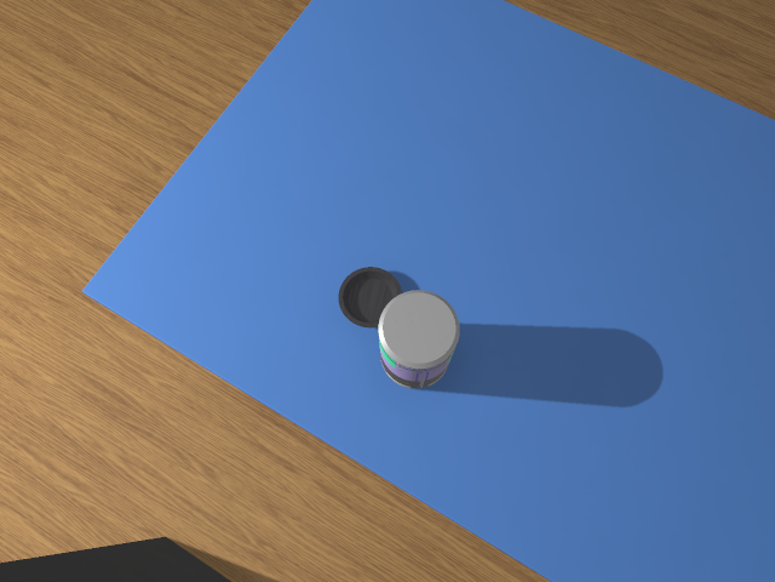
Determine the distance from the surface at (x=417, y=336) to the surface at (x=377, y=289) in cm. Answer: 14.0 centimeters
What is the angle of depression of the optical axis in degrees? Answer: 71°
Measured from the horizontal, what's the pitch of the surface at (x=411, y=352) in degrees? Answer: 0°
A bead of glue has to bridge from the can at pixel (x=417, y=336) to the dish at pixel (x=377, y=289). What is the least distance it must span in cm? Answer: 0.6 centimeters
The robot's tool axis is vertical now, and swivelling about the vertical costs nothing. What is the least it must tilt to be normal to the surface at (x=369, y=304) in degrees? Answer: 0°
